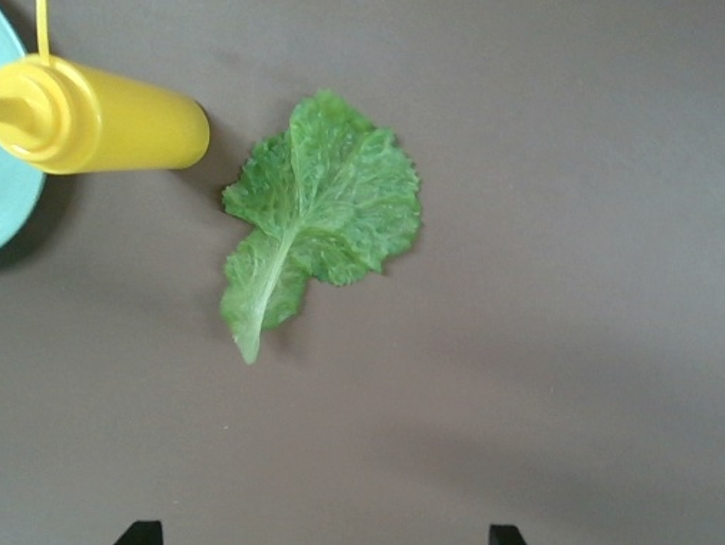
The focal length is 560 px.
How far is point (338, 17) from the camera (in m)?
0.338
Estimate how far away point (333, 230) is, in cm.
35.3
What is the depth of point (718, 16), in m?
0.321
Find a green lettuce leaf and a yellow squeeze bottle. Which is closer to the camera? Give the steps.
Green lettuce leaf: at (327, 190), depth ≈ 35.1 cm
Yellow squeeze bottle: at (66, 116), depth ≈ 22.3 cm
Depths: 22.3 < 35.1
Answer: yellow squeeze bottle
